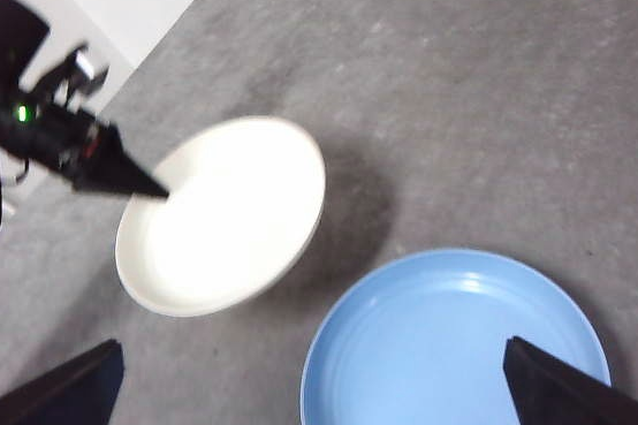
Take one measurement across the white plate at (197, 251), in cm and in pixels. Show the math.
Real span ≈ 19.4 cm
Edges: (138, 301), (307, 133)
Span in the image = √((307 − 138)² + (301 − 133)²) = 238 px
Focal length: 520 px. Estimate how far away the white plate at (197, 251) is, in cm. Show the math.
Depth = focal length × real span ÷ span in the image = 520 × 19.4 ÷ 238 = 42.4 cm
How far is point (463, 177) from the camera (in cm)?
44.6
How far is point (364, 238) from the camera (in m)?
0.454
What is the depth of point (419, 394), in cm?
36.1
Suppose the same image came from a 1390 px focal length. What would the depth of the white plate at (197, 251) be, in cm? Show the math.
Depth = focal length × real span ÷ span in the image = 1390 × 19.4 ÷ 238 = 113.3 cm
